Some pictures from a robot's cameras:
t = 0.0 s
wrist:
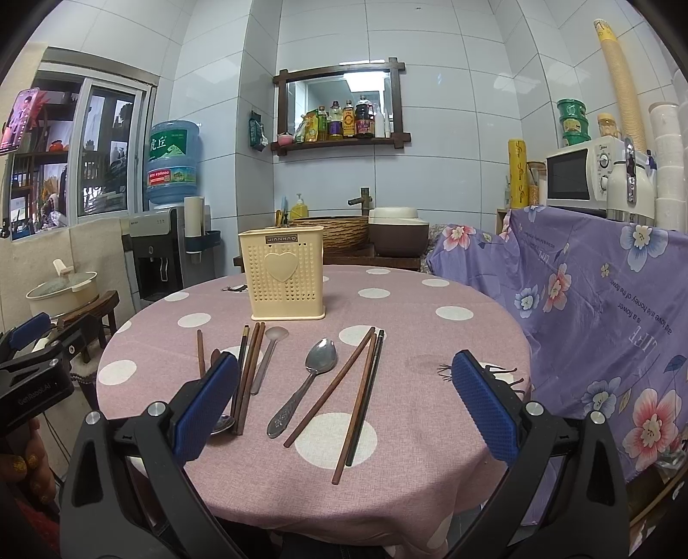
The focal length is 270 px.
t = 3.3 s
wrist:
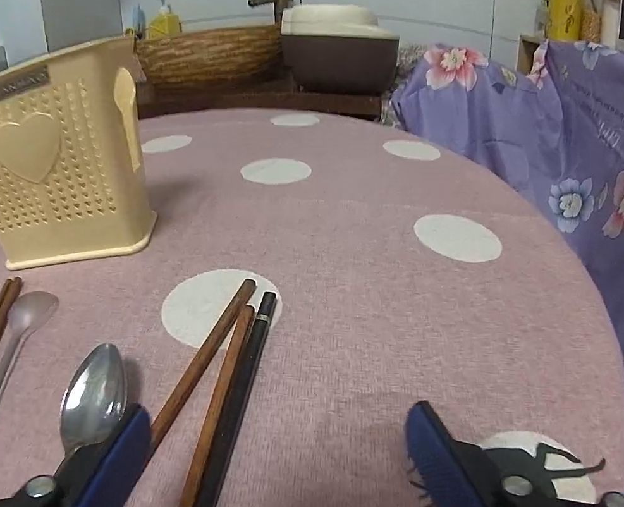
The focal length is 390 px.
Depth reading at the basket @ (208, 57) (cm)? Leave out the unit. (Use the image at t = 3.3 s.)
73.9

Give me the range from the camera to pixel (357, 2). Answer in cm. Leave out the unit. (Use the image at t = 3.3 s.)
99.9

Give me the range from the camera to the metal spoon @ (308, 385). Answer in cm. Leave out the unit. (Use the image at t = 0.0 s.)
27.5

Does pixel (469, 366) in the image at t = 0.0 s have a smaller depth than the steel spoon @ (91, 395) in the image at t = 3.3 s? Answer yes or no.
Yes

